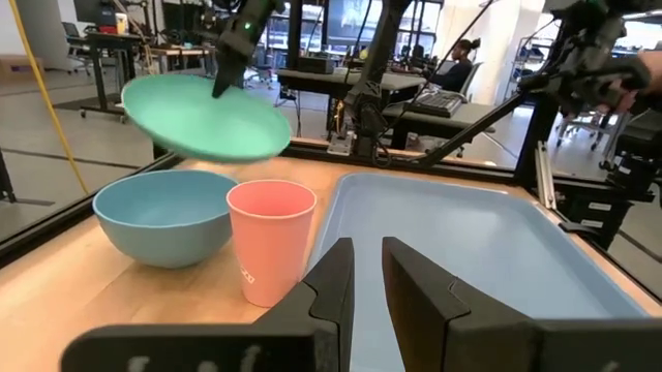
If you push the bowl at pixel <161, 208> toward the centre of the photo, on which side of it are you, right or left?
Left

If the bowl at pixel <161, 208> swapped spots with whatever lies at the centre of the frame, would the centre item head right or left?
Left

